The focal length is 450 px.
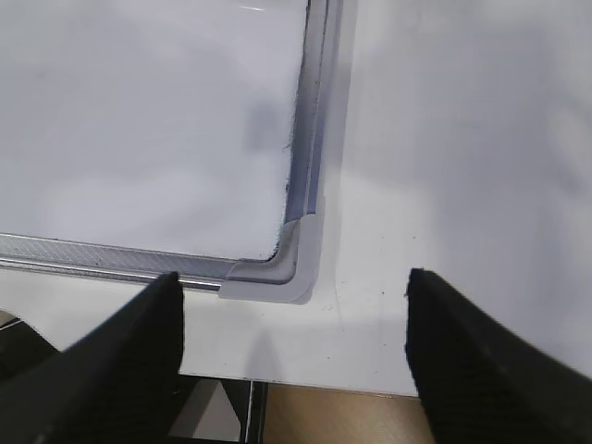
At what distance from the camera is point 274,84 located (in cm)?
26.2

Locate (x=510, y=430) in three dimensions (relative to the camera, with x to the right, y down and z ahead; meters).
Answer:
(0.032, 0.035, 0.070)

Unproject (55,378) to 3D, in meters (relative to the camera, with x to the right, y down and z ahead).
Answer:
(-0.038, 0.027, 0.072)

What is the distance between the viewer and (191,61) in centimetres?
26.6

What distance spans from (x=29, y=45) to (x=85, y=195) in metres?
0.097

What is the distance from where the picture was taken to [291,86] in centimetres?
26.2

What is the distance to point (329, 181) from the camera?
0.266m

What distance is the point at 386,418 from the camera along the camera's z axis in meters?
0.259

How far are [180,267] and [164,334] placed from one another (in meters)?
0.142

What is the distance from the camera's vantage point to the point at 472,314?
94mm

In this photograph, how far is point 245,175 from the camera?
0.255m

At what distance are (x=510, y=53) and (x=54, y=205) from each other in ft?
0.918

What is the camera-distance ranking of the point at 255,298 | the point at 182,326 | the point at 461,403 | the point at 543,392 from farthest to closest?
1. the point at 255,298
2. the point at 182,326
3. the point at 461,403
4. the point at 543,392

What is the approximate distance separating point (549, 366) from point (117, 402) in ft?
0.242

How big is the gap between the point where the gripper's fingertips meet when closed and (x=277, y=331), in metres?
0.140

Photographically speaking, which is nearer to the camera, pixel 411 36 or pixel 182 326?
pixel 182 326

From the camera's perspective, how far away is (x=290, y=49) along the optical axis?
0.872 ft

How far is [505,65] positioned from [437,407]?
23.7 centimetres

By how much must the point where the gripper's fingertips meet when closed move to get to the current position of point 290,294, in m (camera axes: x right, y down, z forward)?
(-0.003, 0.021, 0.116)

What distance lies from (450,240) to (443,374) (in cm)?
17.4

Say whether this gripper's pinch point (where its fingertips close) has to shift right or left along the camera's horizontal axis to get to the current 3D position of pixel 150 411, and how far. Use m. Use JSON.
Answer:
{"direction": "left", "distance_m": 0.030}

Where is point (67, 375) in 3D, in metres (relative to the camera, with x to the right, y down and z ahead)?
(-0.037, 0.027, 0.073)

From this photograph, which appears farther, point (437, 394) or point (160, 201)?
point (160, 201)

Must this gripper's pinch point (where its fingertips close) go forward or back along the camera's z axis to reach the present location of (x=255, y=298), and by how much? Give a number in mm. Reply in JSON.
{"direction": "forward", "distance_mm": 114}

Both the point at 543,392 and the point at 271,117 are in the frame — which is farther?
the point at 271,117

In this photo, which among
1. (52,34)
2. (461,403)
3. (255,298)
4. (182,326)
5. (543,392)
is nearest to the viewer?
(543,392)

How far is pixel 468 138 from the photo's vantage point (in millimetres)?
270
